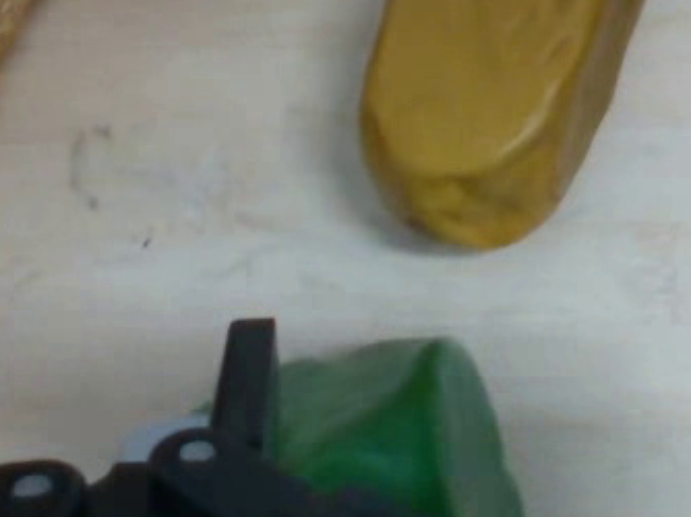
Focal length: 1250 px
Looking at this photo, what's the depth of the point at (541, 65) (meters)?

It's about 0.260 meters away.

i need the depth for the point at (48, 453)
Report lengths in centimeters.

Estimated at 31.6 centimeters.

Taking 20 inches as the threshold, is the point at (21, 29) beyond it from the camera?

no

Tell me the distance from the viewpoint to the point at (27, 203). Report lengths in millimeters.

Roughly 329 millimeters.

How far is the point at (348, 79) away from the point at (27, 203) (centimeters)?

About 9.0 centimeters apart.

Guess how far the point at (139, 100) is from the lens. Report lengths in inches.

Around 13.0 inches.

